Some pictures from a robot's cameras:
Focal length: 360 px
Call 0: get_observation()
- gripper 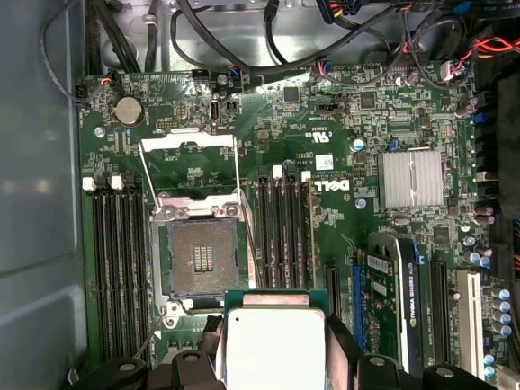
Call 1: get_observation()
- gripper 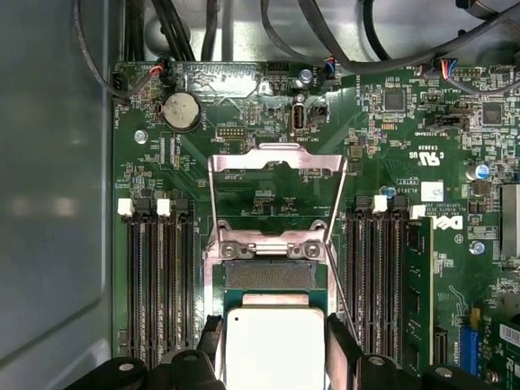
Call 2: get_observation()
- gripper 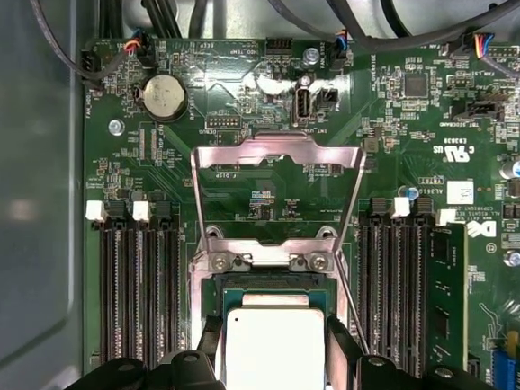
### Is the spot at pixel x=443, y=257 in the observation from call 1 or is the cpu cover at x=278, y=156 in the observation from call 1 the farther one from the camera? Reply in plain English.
Looks like the spot at pixel x=443, y=257 in the observation from call 1.

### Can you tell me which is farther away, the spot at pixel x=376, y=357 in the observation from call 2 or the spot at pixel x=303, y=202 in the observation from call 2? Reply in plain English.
Looks like the spot at pixel x=303, y=202 in the observation from call 2.

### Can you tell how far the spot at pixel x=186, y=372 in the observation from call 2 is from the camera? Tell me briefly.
Around 3.7in.

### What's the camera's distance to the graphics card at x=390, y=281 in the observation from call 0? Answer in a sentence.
It's about 8.1in away.

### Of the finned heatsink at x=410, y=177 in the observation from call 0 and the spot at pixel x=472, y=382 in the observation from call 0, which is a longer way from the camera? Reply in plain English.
Looks like the finned heatsink at x=410, y=177 in the observation from call 0.

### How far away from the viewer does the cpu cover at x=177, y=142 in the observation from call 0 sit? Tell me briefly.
About 8.7in.

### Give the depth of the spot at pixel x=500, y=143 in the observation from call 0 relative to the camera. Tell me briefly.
Looks like 9.8in.

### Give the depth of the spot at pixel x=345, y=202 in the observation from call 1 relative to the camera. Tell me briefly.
About 8.1in.

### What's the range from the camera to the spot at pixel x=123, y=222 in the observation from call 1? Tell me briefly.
Estimated at 7.5in.

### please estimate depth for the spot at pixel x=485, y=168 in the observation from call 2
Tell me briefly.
Estimated at 7.0in.

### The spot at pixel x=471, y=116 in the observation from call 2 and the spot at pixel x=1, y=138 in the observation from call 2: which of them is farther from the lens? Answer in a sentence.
It would be the spot at pixel x=471, y=116 in the observation from call 2.

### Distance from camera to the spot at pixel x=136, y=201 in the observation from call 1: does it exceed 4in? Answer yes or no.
yes

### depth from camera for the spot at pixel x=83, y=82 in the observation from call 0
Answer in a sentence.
I'd say 10.6in.

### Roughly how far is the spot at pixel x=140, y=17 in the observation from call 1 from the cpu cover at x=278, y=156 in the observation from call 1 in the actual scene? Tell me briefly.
5.6in or so.

